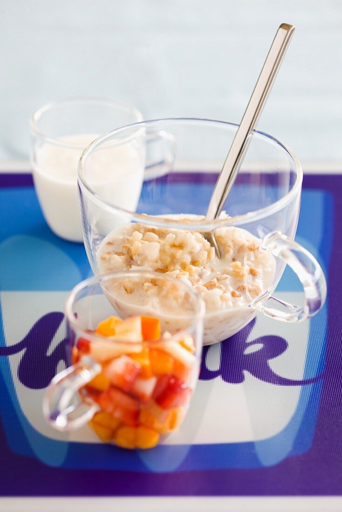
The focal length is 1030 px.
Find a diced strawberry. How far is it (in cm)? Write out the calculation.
Position in the image: (120, 406)
Edge pixels: (102, 394), (138, 419)
Apparent span = √((138 − 102)² + (419 − 394)²) = 44 px
Actual span ≈ 2.0 cm
Distance = focal length × actual span / apparent span = 1030 × 2.0 / 44 = 46.8 cm
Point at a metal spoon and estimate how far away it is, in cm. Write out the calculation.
Position in the image: (246, 125)
Edge pixels: (205, 236), (285, 23)
Apparent span = √((285 − 205)² + (236 − 23)²) = 228 px
Actual span ≈ 12.2 cm
Distance = focal length × actual span / apparent span = 1030 × 12.2 / 228 = 55.1 cm
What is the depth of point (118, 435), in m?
0.483
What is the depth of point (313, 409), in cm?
52.1
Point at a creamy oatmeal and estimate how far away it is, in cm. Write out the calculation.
Position in the image: (195, 267)
Edge pixels: (103, 240), (265, 289)
Apparent span = √((265 − 103)² + (289 − 240)²) = 169 px
Actual span ≈ 8.8 cm
Distance = focal length × actual span / apparent span = 1030 × 8.8 / 169 = 53.6 cm
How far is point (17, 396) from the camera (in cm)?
52.3
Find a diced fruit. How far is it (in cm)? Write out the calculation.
Position in the image: (112, 349)
Edge pixels: (90, 351), (142, 347)
Apparent span = √((142 − 90)² + (351 − 347)²) = 52 px
Actual span ≈ 2.3 cm
Distance = focal length × actual span / apparent span = 1030 × 2.3 / 52 = 45.6 cm
